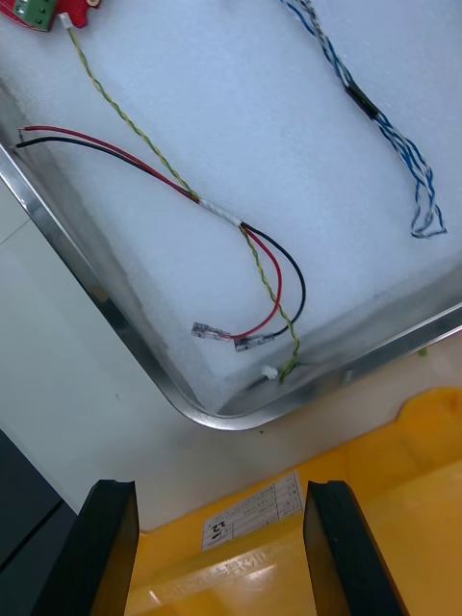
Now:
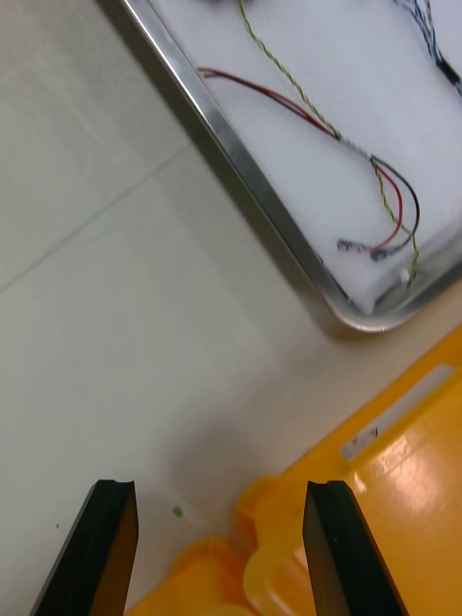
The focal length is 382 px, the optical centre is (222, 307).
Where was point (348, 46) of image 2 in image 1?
out of view
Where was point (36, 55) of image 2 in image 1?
out of view
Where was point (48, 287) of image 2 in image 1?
out of view
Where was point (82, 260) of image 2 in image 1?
out of view
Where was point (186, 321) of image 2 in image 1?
out of view
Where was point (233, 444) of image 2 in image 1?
out of view
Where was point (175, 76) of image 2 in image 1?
out of view
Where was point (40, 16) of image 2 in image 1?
out of view
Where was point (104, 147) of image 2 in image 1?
out of view
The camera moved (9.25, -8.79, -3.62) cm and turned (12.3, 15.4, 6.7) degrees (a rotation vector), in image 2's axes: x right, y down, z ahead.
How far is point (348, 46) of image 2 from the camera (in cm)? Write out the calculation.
In image 1: out of view, so can't triangulate
Depth ≈ 25.4 cm
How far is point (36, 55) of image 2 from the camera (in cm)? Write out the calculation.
In image 1: out of view, so can't triangulate
Depth ≈ 22.3 cm
